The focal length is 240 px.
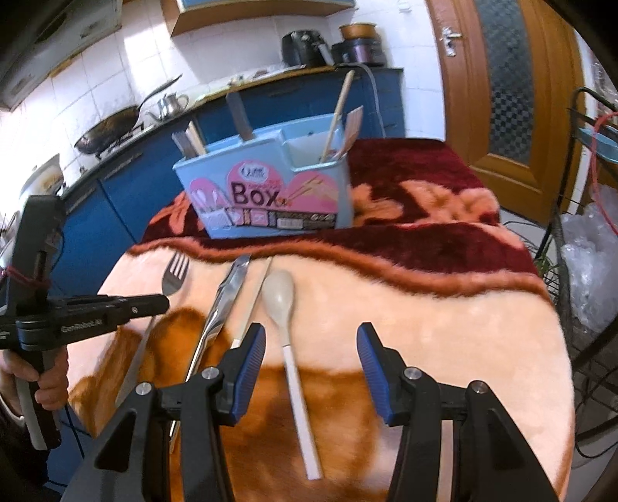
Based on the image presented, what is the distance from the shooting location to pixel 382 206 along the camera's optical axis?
0.866ft

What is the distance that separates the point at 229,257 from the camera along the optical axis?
0.245 m

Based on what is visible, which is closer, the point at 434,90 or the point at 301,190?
the point at 301,190

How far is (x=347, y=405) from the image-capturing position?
0.391ft

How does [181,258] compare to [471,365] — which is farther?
[181,258]

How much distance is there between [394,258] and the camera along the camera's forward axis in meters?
0.190

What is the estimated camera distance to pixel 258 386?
0.458ft

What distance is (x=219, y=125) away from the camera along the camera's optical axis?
0.668 metres

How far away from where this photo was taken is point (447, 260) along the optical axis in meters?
0.175

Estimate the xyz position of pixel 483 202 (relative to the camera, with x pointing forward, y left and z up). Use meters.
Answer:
(0.224, -0.211, 0.080)

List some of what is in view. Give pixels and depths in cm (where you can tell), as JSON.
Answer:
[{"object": "blanket", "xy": [444, 309], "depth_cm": 14.7}, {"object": "spoon", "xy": [279, 293], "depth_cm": 18.7}, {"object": "box", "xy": [270, 193], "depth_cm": 22.1}, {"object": "wire rack", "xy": [562, 297]}]

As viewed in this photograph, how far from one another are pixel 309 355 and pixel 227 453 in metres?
0.088

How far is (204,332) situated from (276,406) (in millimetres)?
84

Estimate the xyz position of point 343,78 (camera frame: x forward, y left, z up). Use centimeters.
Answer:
(84.2, -15.6, 89.3)

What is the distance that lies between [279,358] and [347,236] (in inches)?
5.16

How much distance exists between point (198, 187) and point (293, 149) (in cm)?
11.5

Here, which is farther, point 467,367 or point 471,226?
point 471,226

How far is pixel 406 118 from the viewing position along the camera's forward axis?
1.232 m
